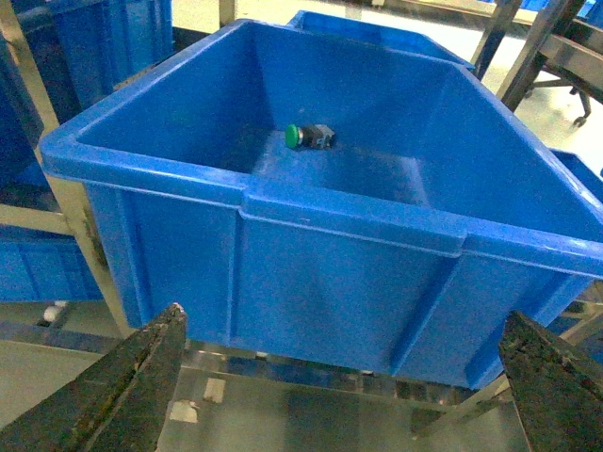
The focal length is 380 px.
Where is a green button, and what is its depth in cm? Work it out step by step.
Pixel: (310, 136)
Endpoints: (285, 137), (334, 137)
Size in pixels = 334 − 285 = 49 px
Actual size ≈ 8.1 cm
Depth = focal length × actual size / size in pixels = 380 × 8.1 / 49 = 62.8 cm
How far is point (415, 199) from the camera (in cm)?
56.1
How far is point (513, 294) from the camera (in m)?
0.234
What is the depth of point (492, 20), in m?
0.762
